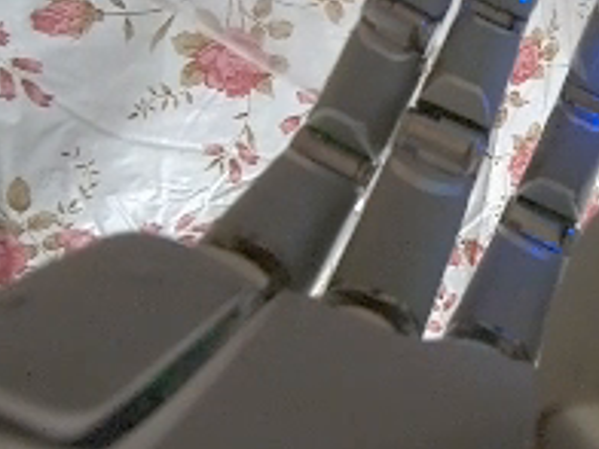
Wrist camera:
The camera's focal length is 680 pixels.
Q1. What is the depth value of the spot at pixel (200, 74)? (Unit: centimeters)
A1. 65.6 cm

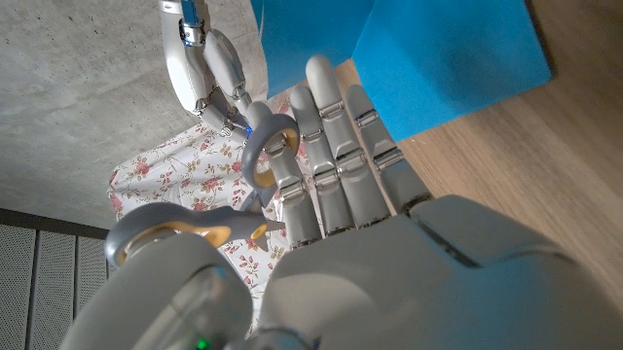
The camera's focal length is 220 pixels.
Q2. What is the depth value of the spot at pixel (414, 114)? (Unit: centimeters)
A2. 24.1 cm

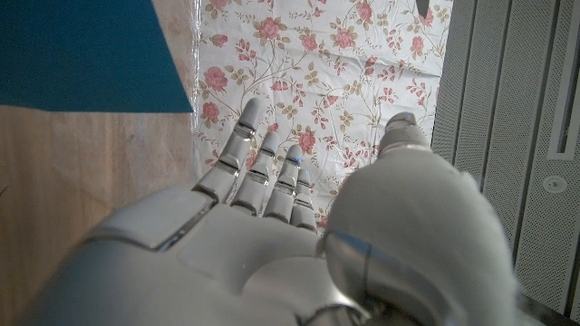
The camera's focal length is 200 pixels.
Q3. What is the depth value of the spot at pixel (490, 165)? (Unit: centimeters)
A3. 119.0 cm

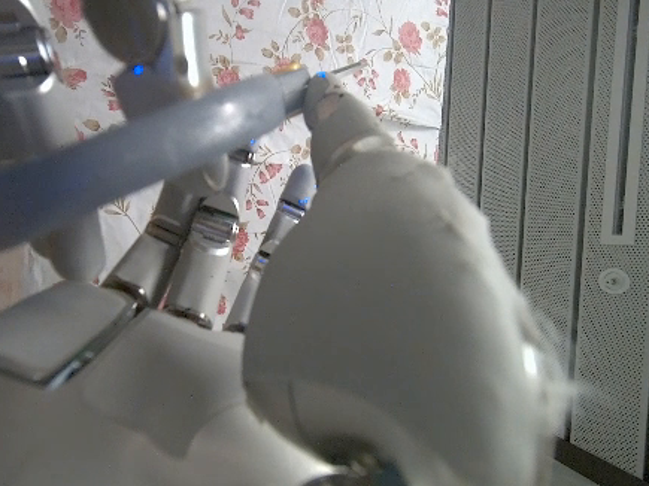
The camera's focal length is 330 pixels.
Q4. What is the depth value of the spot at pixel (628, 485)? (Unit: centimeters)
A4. 113.3 cm

